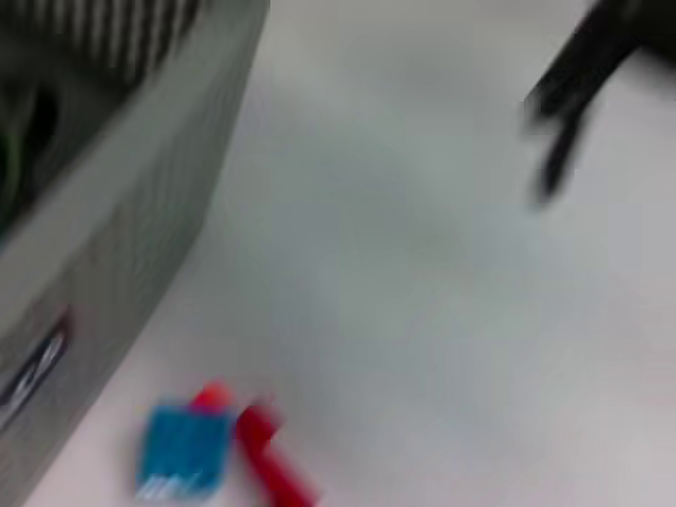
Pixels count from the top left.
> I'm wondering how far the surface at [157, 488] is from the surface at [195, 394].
0.039 m
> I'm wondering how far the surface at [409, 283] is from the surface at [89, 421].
0.164 m
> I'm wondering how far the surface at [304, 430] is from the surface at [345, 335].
0.050 m
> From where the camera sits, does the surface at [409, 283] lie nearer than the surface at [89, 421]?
no
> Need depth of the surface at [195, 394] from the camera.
0.272 m
